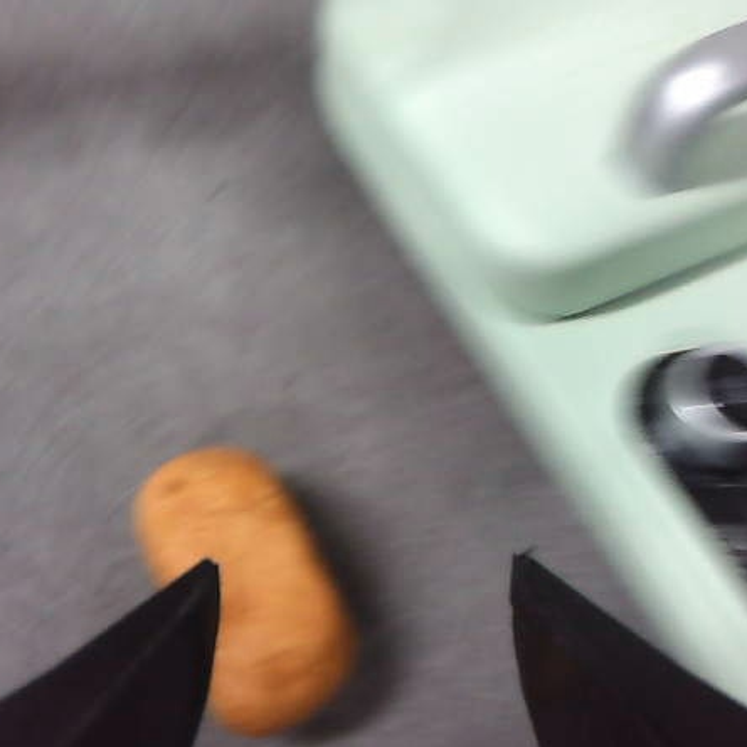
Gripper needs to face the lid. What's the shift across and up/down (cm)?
7.8 cm to the right and 6.1 cm up should do it.
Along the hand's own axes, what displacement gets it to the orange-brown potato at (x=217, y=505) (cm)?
In the gripper's own frame, the offset from the fingertips to the orange-brown potato at (x=217, y=505) is 4.7 cm to the left, 4.6 cm down and 10.8 cm forward.
